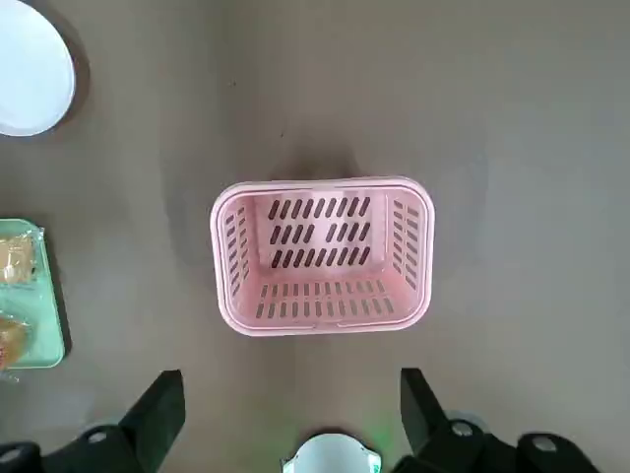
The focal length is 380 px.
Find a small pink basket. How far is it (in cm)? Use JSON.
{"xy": [318, 256], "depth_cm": 63.3}
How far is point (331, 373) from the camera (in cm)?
68.9
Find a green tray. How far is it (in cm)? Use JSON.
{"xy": [30, 301], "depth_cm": 63.9}
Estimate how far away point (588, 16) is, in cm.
54.5
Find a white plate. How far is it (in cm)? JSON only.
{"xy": [35, 61], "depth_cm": 54.3}
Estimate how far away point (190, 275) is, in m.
0.638
